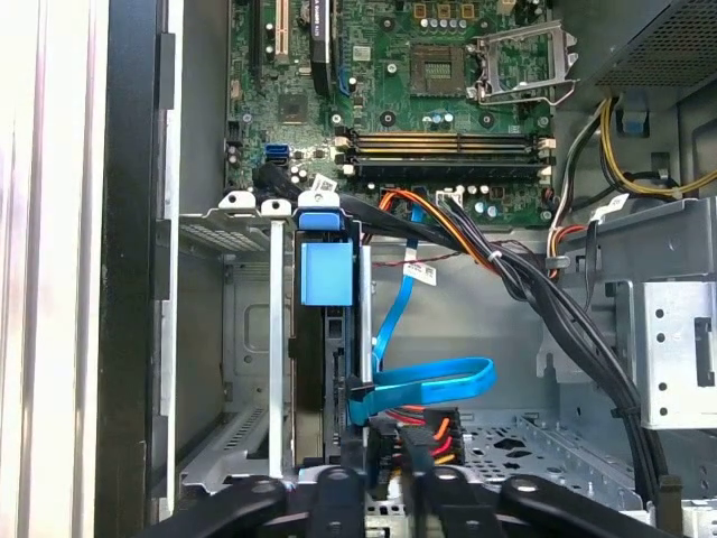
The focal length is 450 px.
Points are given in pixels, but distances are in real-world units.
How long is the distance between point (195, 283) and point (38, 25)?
27.1 centimetres

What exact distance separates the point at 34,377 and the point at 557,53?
0.46 m

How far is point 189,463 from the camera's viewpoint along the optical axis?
0.665 feet

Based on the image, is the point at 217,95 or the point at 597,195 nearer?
the point at 217,95

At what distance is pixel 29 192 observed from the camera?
1.120 feet

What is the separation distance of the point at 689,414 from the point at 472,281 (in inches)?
7.08

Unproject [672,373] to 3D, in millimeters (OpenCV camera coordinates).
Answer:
(131, 41, 181)

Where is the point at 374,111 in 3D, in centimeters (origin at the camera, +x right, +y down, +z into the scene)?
(1.4, -12.3, 33.3)

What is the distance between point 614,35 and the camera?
0.27 m

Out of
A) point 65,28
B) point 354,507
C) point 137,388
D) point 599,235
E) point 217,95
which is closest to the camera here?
point 354,507

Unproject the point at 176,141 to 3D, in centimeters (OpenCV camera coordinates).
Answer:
(-7.2, -5.4, 17.7)

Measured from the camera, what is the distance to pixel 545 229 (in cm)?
33.7

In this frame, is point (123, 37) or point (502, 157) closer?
point (123, 37)

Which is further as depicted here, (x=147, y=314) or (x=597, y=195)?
(x=597, y=195)

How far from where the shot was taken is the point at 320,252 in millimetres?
186

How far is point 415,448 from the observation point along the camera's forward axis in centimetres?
13.9

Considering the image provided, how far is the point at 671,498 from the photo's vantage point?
172 mm

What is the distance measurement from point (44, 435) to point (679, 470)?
40.8 centimetres

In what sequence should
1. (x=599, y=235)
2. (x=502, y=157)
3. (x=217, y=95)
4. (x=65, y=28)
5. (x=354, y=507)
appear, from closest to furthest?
(x=354, y=507)
(x=599, y=235)
(x=217, y=95)
(x=502, y=157)
(x=65, y=28)

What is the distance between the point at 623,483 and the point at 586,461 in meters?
0.03

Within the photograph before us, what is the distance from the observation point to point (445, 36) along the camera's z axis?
33.7 centimetres

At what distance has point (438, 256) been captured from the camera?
28.4 cm

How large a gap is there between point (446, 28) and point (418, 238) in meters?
0.18
